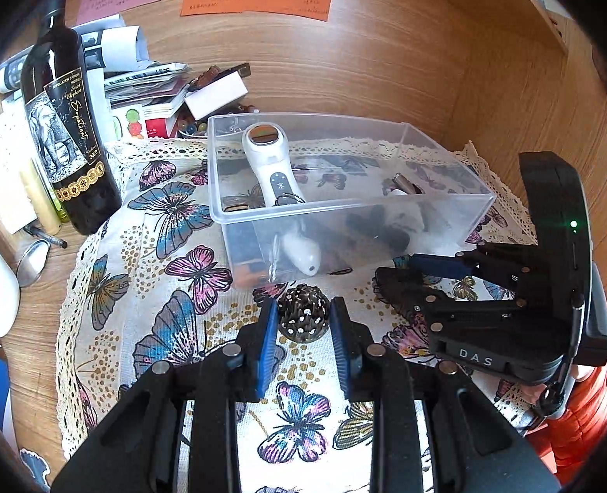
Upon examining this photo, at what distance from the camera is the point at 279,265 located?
0.15 metres

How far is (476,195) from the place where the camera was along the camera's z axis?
0.554 ft

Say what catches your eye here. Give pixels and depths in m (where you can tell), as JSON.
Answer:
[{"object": "spoon", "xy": [33, 262]}, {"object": "dark perforated metal ball", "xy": [304, 314], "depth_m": 0.115}, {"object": "wooden table", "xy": [382, 64], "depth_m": 0.297}, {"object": "dark wine bottle", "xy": [68, 141]}, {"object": "clear plastic bin", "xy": [452, 235]}]

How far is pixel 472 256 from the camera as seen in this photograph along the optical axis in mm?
157

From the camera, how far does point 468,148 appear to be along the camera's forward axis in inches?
14.07

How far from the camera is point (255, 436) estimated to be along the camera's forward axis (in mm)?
99

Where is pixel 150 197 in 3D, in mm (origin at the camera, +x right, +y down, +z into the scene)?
(-150, -47, 196)

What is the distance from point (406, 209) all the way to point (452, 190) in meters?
0.14

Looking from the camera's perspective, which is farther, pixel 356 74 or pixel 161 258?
pixel 356 74

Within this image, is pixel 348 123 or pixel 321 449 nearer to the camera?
pixel 321 449

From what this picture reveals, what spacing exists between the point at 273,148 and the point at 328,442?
219 millimetres

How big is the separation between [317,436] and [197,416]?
0.09m

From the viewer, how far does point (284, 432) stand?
103 millimetres

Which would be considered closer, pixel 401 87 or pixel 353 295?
pixel 353 295

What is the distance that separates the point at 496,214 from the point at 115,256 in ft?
1.67

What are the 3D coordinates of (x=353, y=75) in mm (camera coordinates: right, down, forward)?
(80, -276, 308)

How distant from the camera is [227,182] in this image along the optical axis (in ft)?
0.80

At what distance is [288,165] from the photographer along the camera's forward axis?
202mm
